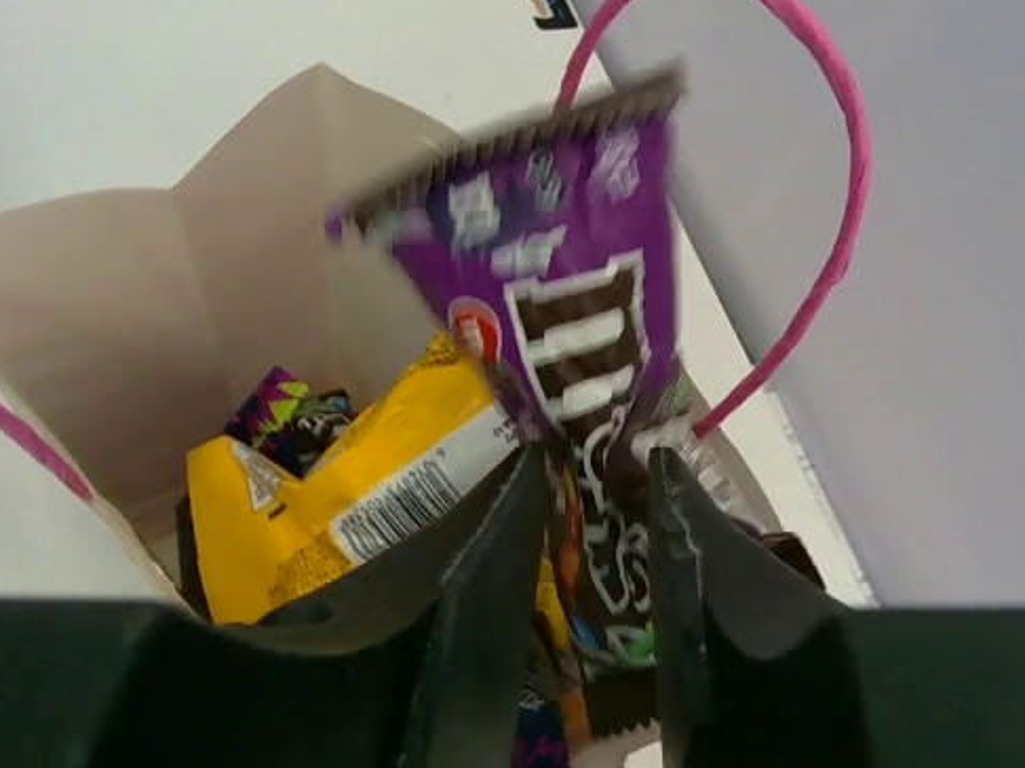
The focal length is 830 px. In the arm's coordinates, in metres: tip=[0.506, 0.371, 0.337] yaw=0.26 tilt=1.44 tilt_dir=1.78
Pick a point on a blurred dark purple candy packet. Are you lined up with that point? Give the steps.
Blurred dark purple candy packet: at (568, 279)
Spot straight below the gripper: (594, 467)
Error right in the picture: about -0.015 m
Error up in the picture: about 0.010 m
Picture right, in the arm's axes = (cos(yaw), sin(yaw)) = (cos(0.26), sin(0.26)) = (0.966, 0.257)
Picture up, in the arm's axes = (-sin(yaw), cos(yaw)) = (-0.257, 0.966)
Move = error right * picture right + error up * picture up = -0.015 * (0.966, 0.257) + 0.010 * (-0.257, 0.966) = (-0.017, 0.006) m
New position = tip + move = (0.506, 0.371) + (-0.017, 0.006) = (0.489, 0.377) m
Distance to move = sqrt((-0.017)^2 + 0.006^2) = 0.018 m
Lined up (within 0.02 m)? 0.018 < 0.02, so yes
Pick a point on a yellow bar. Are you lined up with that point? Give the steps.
Yellow bar: at (344, 469)
Spot straight below the gripper: (594, 467)
Error right in the picture: about -0.044 m
Error up in the picture: about 0.019 m
Picture right, in the arm's axes = (cos(yaw), sin(yaw)) = (cos(0.26), sin(0.26)) = (0.966, 0.257)
Picture up, in the arm's axes = (-sin(yaw), cos(yaw)) = (-0.257, 0.966)
Move = error right * picture right + error up * picture up = -0.044 * (0.966, 0.257) + 0.019 * (-0.257, 0.966) = (-0.047, 0.007) m
New position = tip + move = (0.506, 0.371) + (-0.047, 0.007) = (0.459, 0.378) m
Distance to move = sqrt((-0.047)^2 + 0.007^2) = 0.048 m
Lined up (within 0.02 m)? 0.048 >= 0.02, so no
